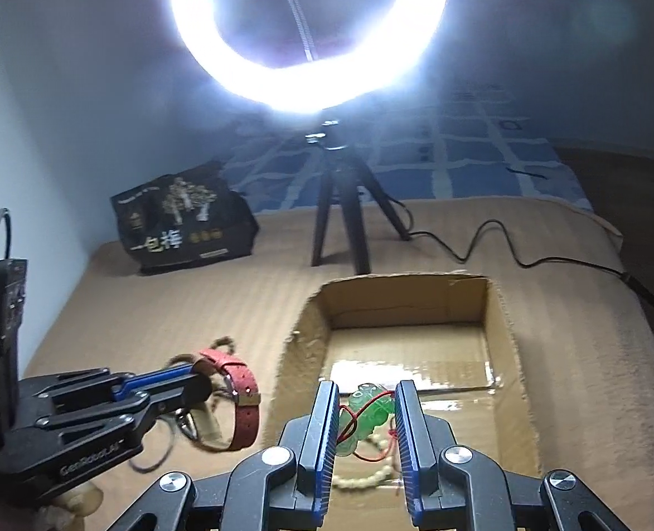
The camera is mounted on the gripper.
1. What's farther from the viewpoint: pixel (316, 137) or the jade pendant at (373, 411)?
Pixel (316, 137).
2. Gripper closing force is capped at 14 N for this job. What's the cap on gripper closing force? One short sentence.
The gripper closing force is capped at 14 N.
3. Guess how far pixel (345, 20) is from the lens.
0.229 metres.
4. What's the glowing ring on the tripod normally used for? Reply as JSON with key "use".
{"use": "lighting a scene for photos or video"}
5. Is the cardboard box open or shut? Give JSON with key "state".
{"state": "open"}
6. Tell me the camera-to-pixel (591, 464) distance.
0.172 metres.
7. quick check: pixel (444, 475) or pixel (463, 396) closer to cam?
Pixel (444, 475).
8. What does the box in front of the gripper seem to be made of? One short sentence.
It looks like it's made of brown corrugated cardboard.
